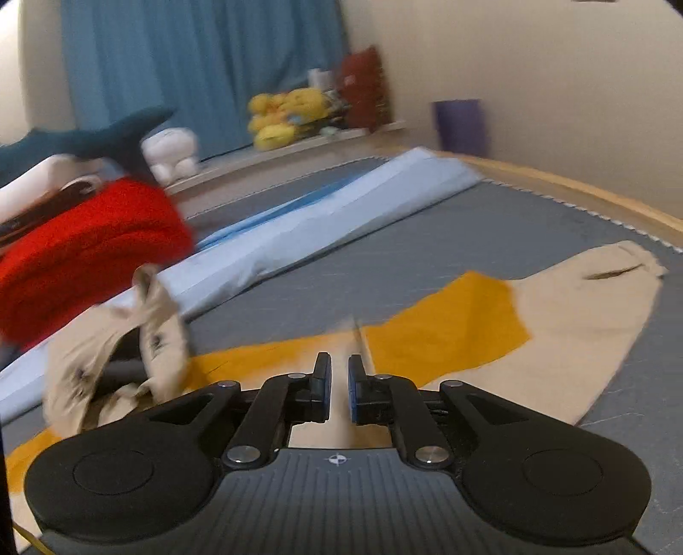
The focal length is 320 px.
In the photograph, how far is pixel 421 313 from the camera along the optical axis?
1.129 feet

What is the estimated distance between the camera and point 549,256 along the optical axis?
440 millimetres

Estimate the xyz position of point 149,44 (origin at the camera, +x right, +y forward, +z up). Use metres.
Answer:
(-1.023, 1.111, 1.308)

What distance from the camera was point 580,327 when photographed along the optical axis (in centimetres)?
29.8

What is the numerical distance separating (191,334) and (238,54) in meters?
1.67

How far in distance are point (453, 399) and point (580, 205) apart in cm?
72.3

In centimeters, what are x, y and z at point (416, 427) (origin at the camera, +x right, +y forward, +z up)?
(1.8, 6.8, -3.3)

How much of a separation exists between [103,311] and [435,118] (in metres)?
1.23

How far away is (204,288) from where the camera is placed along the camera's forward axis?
0.52 metres

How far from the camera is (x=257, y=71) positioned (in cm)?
147.7

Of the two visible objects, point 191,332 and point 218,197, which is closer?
point 191,332

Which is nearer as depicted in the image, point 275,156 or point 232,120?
point 275,156

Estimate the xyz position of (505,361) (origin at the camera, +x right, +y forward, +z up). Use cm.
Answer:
(17.1, 29.3, -7.6)

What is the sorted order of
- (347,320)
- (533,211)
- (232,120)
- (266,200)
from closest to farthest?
(347,320)
(533,211)
(266,200)
(232,120)

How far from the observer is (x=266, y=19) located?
1.32 m

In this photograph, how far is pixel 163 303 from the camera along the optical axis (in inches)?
17.38

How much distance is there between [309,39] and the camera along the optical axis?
57.25 inches

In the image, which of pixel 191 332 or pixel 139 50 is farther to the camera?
pixel 139 50

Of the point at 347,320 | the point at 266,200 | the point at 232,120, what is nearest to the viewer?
the point at 347,320

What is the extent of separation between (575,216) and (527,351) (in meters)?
0.44

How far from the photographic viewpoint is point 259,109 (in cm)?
115.8

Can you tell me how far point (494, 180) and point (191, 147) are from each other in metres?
1.04

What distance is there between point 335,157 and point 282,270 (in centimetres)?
78.6
